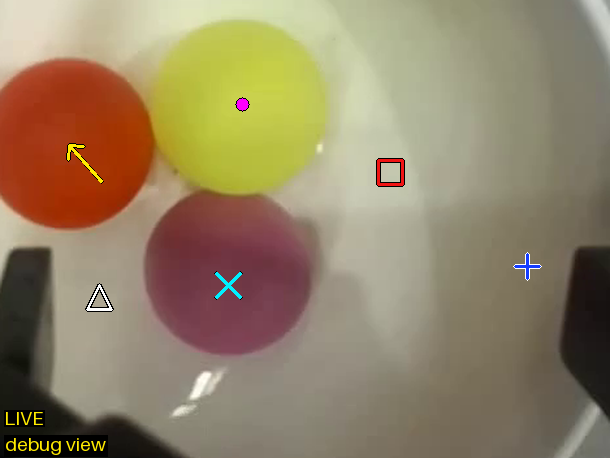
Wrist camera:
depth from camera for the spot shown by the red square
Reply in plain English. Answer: 234 millimetres or so.
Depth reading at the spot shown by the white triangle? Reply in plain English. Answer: It's 242 millimetres away.
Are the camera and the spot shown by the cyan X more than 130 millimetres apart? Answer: Yep.
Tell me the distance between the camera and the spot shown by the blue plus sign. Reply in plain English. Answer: The spot shown by the blue plus sign sits about 213 millimetres away.
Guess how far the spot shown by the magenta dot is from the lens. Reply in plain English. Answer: Roughly 199 millimetres from the viewpoint.
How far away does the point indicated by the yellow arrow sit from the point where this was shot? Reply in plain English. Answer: Approximately 198 millimetres.
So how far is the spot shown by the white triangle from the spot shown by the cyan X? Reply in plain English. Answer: roughly 48 millimetres
